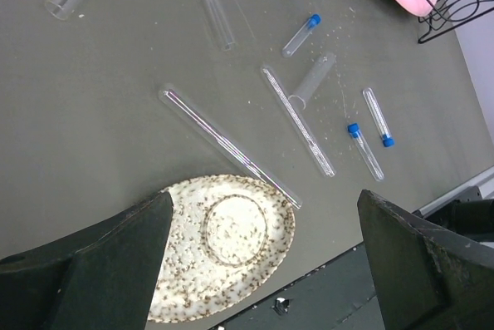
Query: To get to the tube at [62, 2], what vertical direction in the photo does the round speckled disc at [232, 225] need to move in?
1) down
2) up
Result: 2) up
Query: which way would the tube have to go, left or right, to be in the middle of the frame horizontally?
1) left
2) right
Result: 2) right
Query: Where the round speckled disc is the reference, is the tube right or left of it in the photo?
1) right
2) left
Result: 2) left
